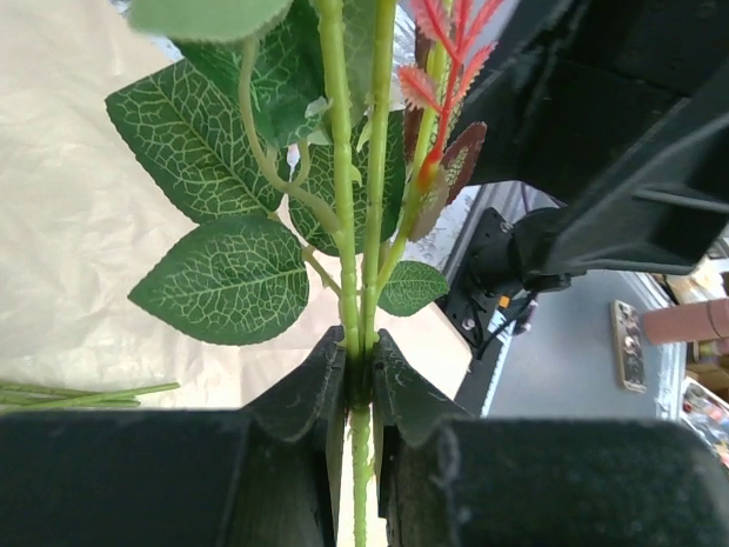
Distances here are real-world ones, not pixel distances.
From pixel 542,228 to pixel 680,37 it is 34.4 centimetres.
The range from the camera to pixel 338,79 is 8.6 centimetres.
From the lens, pixel 502,288 is about 57.5 centimetres away.
The range from the camera to pixel 492,308 is 58.7 centimetres.
